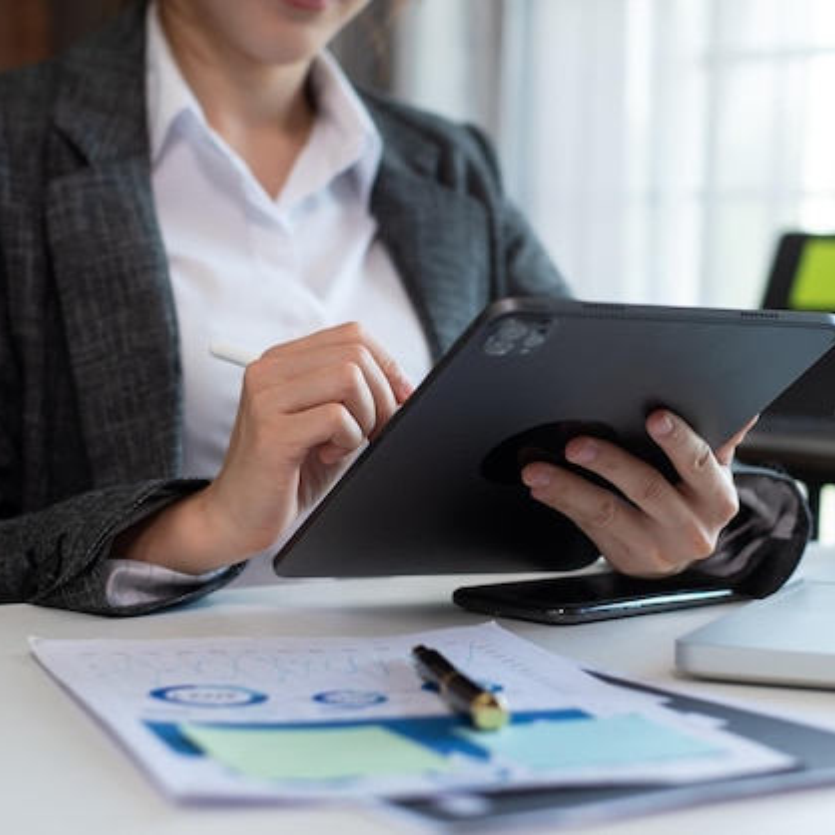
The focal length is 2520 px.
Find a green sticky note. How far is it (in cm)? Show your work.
Position in the image: (314, 752)
Opposite edges: (184, 736), (450, 764)
Apparent size = sqrt((450 - 184)^2 + (764 - 736)^2) = 267 px
True size ≈ 9.4 cm
Depth = focal length * true size / apparent size = 2520 * 9.4 / 267 = 88.7 cm
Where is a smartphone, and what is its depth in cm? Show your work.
Position in the image: (592, 596)
Opposite edges: (454, 602), (744, 596)
Apparent size = sqrt((744 - 454)^2 + (602 - 596)^2) = 290 px
True size ≈ 13.6 cm
Depth = focal length * true size / apparent size = 2520 * 13.6 / 290 = 118.2 cm
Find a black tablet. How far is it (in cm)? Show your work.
Position in the image: (536, 414)
Opposite edges: (276, 558), (832, 314)
Apparent size = sqrt((832 - 276)^2 + (558 - 314)^2) = 607 px
True size ≈ 26.6 cm
Depth = focal length * true size / apparent size = 2520 * 26.6 / 607 = 110.4 cm
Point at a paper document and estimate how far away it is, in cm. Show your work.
Position in the image: (380, 720)
Opposite edges: (38, 660), (794, 762)
Apparent size = sqrt((794 - 38)^2 + (762 - 660)^2) = 763 px
True size ≈ 28.1 cm
Depth = focal length * true size / apparent size = 2520 * 28.1 / 763 = 92.8 cm
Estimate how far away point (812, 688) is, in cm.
101.6
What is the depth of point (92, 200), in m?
1.45
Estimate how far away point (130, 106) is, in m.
1.51
